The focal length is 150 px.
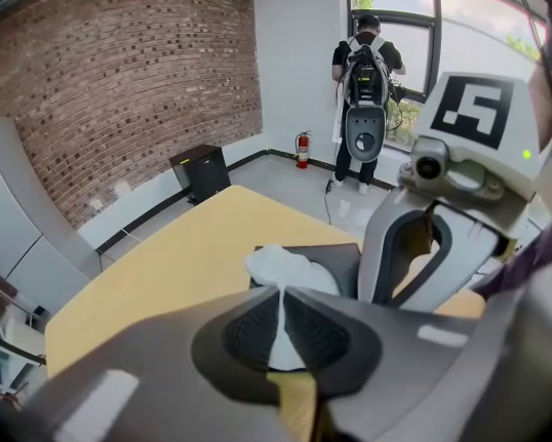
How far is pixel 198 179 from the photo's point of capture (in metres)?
1.29

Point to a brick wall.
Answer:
(111, 80)

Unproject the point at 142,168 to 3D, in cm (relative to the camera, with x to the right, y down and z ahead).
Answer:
(-128.3, -47.5, 115.8)

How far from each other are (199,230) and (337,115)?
178.4cm

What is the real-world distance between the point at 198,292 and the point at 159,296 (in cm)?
6.6

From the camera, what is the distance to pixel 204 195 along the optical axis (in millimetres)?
1416

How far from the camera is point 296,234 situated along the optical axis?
10.45 inches

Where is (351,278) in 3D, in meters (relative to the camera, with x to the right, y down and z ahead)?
(0.068, 0.053, 0.129)

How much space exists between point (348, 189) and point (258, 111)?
162.6 cm

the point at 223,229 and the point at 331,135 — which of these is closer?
the point at 223,229

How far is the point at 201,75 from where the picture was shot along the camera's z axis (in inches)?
43.26

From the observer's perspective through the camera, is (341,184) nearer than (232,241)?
No

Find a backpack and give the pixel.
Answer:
[358, 96]

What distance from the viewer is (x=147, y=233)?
1.25 metres

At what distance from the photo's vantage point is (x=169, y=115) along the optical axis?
1116 millimetres

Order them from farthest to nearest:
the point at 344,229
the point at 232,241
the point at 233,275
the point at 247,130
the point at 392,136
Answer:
the point at 247,130, the point at 392,136, the point at 344,229, the point at 232,241, the point at 233,275

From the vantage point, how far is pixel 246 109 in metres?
1.73

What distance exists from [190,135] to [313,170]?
58.90 inches

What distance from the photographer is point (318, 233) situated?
26.4 centimetres
